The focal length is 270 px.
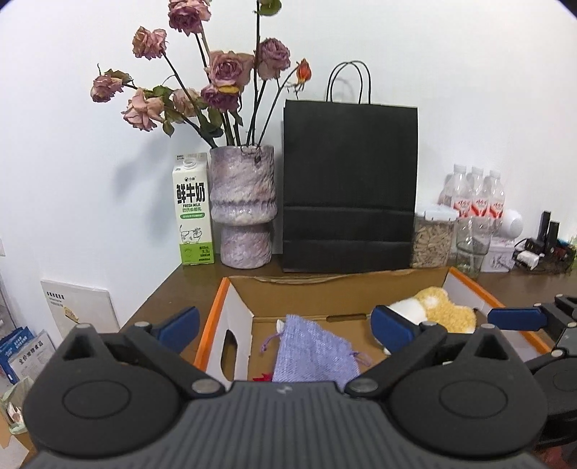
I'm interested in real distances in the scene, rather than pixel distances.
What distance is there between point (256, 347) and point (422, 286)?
24.7 cm

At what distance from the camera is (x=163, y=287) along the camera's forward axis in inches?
18.05

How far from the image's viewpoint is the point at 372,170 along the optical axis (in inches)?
18.25

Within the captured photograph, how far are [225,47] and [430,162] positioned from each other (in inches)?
21.66

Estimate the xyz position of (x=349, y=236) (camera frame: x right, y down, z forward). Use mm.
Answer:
(120, -9, 503)

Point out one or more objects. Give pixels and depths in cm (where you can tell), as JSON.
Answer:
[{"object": "milk carton", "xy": [193, 213], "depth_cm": 52.4}, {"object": "glass", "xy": [472, 249]}, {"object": "black paper bag", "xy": [350, 188], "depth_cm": 47.8}, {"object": "purple woven pouch", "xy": [310, 352], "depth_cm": 25.1}, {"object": "open cardboard box", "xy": [289, 292], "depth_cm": 35.1}]

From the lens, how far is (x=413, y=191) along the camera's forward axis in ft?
1.510

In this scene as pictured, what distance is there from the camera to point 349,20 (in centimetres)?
45.5

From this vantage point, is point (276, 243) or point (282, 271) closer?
point (282, 271)

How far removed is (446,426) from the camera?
3.9cm

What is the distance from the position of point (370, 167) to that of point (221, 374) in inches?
16.25

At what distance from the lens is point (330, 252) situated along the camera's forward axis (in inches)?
20.15

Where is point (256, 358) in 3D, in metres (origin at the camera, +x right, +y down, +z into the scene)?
(-0.034, 0.134, 0.287)

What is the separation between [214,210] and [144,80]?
41.4 centimetres

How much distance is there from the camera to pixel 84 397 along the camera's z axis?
0.139ft

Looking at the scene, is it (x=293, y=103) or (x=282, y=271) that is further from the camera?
(x=282, y=271)

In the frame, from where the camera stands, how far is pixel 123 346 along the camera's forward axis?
79 mm

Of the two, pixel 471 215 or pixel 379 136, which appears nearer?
pixel 379 136
